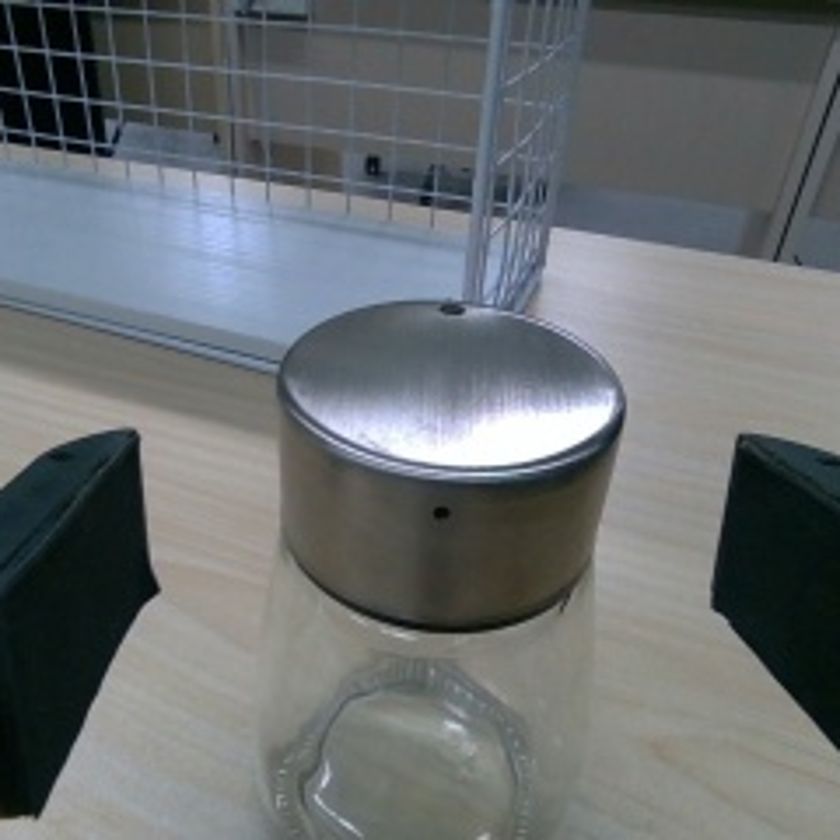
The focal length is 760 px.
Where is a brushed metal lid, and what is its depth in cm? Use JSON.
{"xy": [449, 404], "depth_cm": 10.9}
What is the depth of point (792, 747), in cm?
18.1
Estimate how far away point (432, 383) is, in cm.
11.4
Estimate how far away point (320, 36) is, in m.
1.57
